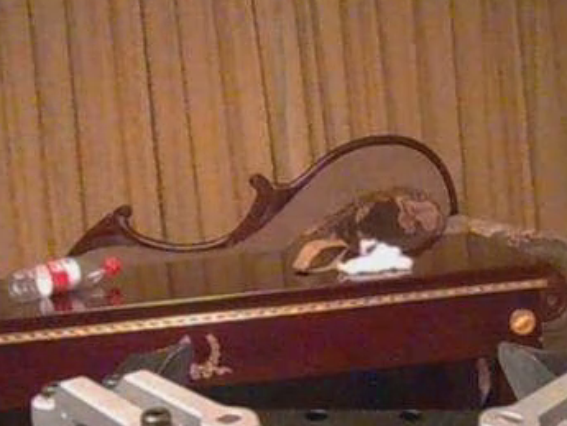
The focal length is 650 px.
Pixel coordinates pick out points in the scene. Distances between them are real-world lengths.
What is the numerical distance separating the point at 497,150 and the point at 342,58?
35.57 inches

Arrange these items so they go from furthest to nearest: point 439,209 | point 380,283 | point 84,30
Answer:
point 84,30, point 439,209, point 380,283

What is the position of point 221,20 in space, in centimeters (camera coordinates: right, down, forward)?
(-29.7, -92.6, 310.1)

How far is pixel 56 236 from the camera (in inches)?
125.07

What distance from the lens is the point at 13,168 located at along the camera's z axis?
313.9 centimetres

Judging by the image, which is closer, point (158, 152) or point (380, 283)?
point (380, 283)

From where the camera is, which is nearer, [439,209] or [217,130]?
[439,209]

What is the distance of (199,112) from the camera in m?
3.14

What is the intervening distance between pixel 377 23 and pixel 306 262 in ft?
7.42

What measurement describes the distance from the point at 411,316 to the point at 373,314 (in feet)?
0.21

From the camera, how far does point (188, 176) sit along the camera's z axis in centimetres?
316.5

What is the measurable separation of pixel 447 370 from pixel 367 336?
18.64 inches

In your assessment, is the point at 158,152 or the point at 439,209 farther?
the point at 158,152

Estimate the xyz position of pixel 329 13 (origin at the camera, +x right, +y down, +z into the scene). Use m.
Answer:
(0.227, -0.970, 3.116)

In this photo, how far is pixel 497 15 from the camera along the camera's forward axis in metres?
3.14

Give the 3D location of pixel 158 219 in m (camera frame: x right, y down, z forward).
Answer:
(-0.605, 0.032, 3.177)

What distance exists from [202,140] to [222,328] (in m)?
2.19

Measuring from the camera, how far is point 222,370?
105.6cm

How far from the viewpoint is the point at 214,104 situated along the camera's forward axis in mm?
3135

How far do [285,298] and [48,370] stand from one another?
398 mm

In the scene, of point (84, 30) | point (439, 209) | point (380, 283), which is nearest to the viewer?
point (380, 283)

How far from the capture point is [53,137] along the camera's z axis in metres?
3.13

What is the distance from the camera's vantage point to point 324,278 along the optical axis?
1104 millimetres
